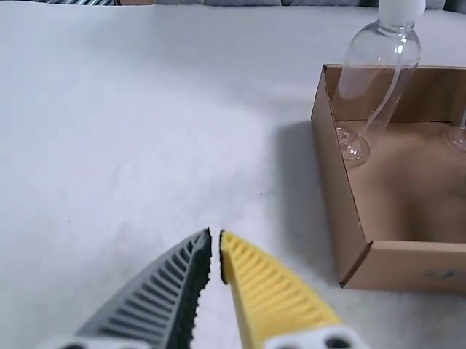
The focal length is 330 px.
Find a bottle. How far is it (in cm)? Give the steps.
Pixel: (386, 47)
Edge pixels: (344, 61), (403, 90)
Size in the image = √((403 − 344)² + (90 − 61)²) = 66 px
Real size ≈ 4.2 cm
Depth = focal length × real size / size in the image = 330 × 4.2 / 66 = 21.0 cm
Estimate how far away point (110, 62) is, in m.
0.356
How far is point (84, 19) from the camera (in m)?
0.419
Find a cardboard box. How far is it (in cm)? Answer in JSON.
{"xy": [397, 206], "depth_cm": 23.3}
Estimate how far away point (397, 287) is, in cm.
19.2
